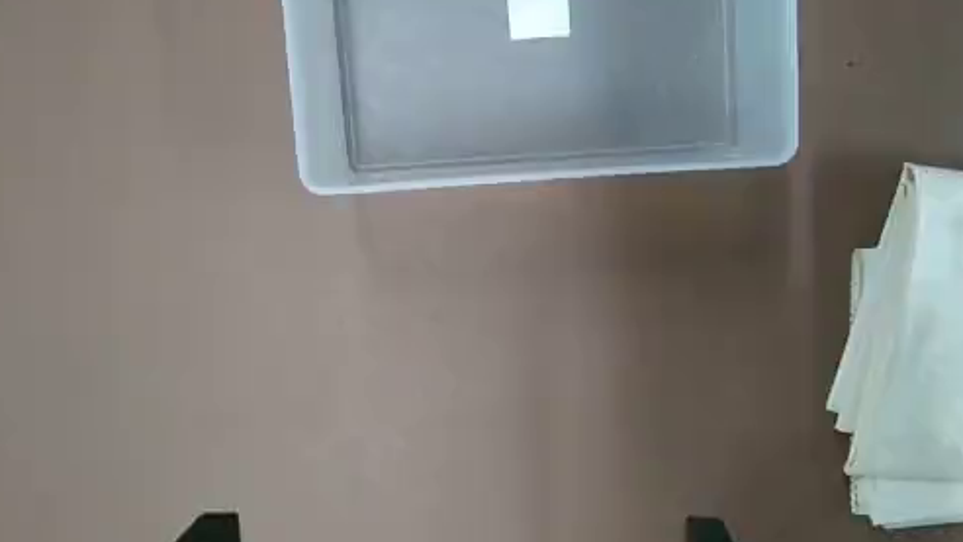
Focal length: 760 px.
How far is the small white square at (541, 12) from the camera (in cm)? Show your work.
Real span ≈ 4.4 cm
Edges: (509, 15), (568, 11)
Span in pixels = √((568 − 509)² + (15 − 11)²) = 59 px
Depth = focal length × real span / span in pixels = 760 × 4.4 / 59 = 56.7 cm
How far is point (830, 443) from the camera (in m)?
0.619
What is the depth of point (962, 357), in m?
0.595
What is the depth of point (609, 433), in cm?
61.8
